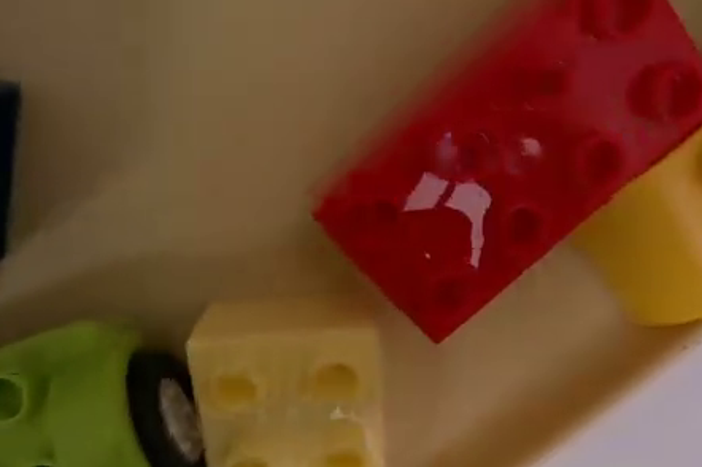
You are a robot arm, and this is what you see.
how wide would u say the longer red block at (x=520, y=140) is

31 millimetres

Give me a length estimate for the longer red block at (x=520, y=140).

64 millimetres

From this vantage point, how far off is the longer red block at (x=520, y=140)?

99 millimetres

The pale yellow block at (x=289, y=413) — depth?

110 millimetres

